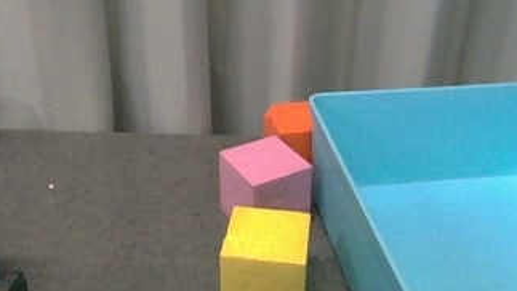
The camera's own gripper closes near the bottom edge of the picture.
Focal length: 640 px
In this picture, how far from the camera is the yellow block seen at (x=263, y=259)? Reply in plain English.
The range from the camera to the yellow block seen at (x=263, y=259) is 42.7 cm.
